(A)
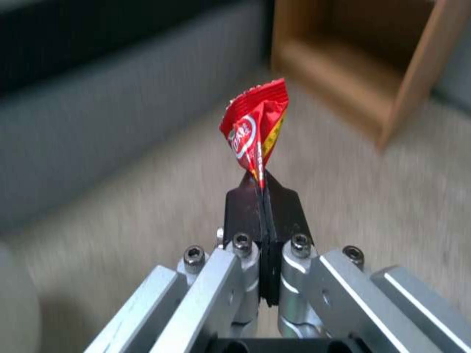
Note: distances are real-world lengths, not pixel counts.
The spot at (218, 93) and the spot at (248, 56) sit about 0.121 m from each other.
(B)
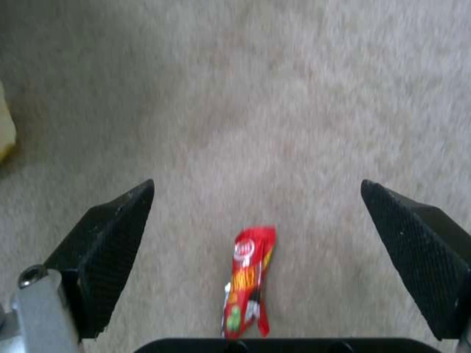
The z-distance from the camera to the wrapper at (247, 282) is 0.203 m.
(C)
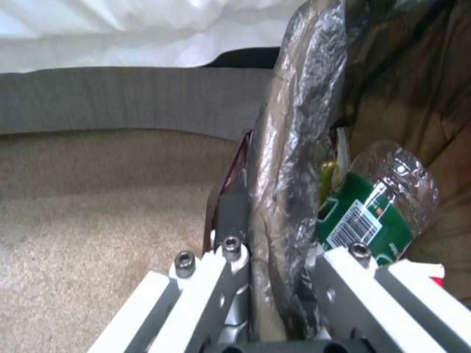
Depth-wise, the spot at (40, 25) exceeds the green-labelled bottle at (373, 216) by 0.078 m.
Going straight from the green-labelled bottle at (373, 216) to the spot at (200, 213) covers 0.361 m.
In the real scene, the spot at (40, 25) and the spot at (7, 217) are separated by 0.344 m, point to point.
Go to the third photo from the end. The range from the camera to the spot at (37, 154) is 0.429 m.
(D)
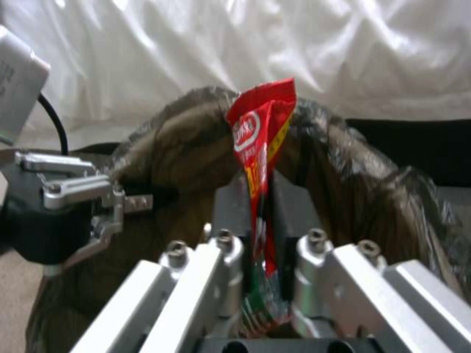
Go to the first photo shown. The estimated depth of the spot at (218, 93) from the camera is 0.637 m.
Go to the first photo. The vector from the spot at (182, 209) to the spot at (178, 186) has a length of 0.051 m.
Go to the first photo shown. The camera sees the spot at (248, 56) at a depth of 0.664 m.
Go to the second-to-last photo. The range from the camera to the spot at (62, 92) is 0.471 m.
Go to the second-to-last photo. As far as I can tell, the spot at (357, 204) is 0.162 m from the camera.
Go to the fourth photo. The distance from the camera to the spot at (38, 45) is 0.416 m.
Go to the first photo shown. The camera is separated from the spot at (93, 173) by 0.510 m.
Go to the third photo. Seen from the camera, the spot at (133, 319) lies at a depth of 0.074 m.
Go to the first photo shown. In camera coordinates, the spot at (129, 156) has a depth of 0.545 m.
